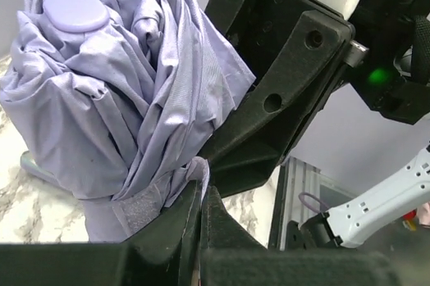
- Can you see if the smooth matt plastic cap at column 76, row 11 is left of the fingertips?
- yes
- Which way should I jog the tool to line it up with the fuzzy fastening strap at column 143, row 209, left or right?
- left
